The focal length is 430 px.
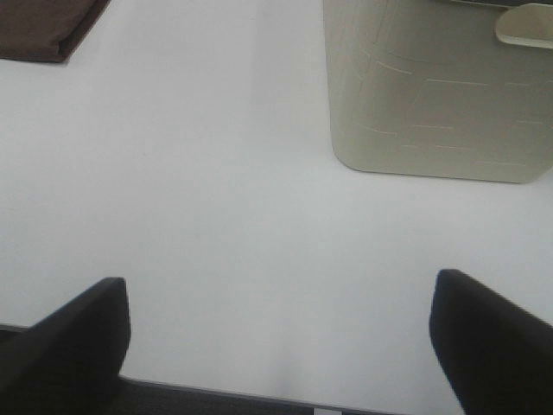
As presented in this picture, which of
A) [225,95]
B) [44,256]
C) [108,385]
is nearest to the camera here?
[108,385]

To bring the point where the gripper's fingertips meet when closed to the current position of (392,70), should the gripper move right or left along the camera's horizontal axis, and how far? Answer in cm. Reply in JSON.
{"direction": "right", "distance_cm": 8.3}

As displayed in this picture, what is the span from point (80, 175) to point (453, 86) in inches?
12.84

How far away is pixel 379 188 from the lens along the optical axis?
1.399ft

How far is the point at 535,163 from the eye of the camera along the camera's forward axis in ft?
1.336

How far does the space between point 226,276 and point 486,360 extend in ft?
0.926

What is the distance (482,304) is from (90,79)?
468 millimetres

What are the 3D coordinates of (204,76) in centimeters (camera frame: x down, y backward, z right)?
(-13.1, -48.8, -8.1)

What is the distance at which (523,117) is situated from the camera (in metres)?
0.349

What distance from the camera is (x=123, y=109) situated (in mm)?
449

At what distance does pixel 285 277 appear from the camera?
36.5 centimetres

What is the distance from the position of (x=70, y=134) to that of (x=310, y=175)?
238mm

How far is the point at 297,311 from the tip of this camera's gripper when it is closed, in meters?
0.239

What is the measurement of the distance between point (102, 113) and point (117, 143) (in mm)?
43

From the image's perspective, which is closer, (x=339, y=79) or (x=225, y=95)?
(x=339, y=79)

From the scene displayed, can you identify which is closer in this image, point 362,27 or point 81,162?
point 362,27

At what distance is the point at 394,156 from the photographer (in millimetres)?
407

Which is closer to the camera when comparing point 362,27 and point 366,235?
point 362,27

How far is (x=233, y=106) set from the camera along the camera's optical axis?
46.7 centimetres

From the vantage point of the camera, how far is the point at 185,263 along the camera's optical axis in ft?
1.191

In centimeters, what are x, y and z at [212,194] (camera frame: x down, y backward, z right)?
(0.2, -40.3, -6.0)

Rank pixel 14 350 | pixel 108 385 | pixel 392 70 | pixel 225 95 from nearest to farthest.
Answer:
pixel 14 350
pixel 108 385
pixel 392 70
pixel 225 95

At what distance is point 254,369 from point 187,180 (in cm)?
18.0

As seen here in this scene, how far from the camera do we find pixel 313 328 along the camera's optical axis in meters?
0.343

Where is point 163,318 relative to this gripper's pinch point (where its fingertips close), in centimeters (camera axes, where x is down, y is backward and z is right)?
(6.6, -21.6, -8.8)

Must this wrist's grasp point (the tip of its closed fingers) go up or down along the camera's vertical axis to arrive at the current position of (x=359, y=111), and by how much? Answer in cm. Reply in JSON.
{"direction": "up", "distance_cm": 9.9}

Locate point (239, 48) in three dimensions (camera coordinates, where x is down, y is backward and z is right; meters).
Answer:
(-0.172, -0.520, -0.044)
